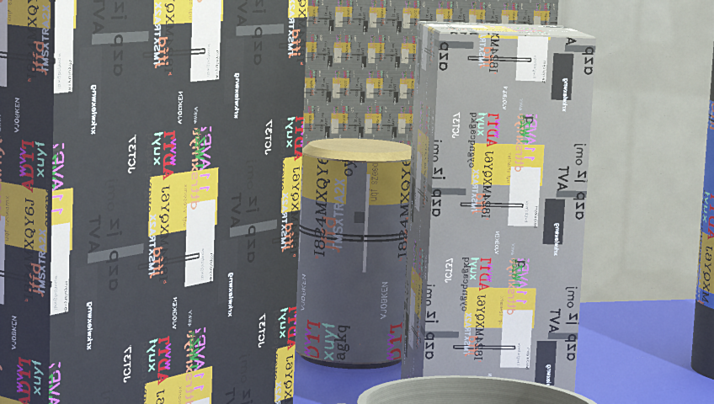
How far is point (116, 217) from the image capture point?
870 millimetres

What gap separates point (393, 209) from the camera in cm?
107.7

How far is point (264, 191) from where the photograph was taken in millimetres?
953

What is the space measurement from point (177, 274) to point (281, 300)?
3.25 inches

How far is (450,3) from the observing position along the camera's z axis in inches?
162.17

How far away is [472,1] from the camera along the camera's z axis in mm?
4133

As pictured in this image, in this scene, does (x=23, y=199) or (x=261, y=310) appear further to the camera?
(x=261, y=310)

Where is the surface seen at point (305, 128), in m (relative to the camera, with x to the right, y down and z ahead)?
(-0.108, -0.153, 4.066)

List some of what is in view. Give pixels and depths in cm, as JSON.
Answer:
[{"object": "can", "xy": [352, 252], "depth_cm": 107.4}]

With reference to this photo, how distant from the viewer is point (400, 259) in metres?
1.09

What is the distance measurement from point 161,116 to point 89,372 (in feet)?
0.39

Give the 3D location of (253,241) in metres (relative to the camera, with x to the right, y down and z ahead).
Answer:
(-0.050, 0.019, 0.951)

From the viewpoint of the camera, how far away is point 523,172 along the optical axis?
0.95m

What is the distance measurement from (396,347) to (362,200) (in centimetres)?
8.8

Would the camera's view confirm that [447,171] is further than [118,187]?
Yes

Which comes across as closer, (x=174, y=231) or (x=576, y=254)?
(x=174, y=231)

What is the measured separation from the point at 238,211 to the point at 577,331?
0.586 feet

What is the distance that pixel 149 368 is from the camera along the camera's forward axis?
0.90 meters
